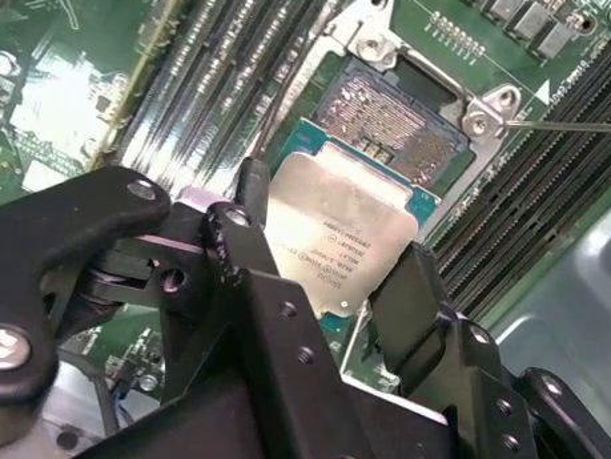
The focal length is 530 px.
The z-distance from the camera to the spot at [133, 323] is 22.3 centimetres.
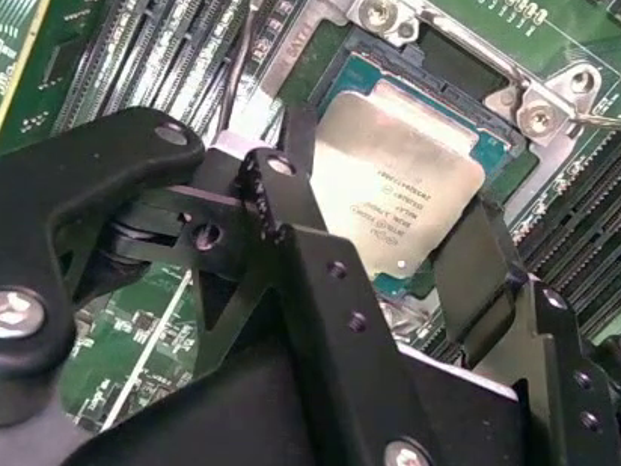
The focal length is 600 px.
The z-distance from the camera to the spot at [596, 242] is 16.0 centimetres.
